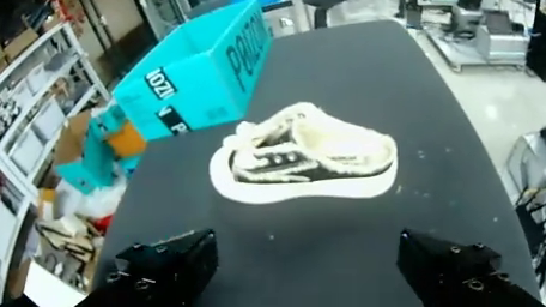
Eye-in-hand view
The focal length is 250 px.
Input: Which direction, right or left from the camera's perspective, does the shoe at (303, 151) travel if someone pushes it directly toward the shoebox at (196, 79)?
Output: Left
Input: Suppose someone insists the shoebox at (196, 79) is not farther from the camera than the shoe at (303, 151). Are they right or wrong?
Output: Wrong
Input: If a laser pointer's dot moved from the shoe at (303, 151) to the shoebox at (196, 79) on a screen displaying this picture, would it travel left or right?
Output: Left
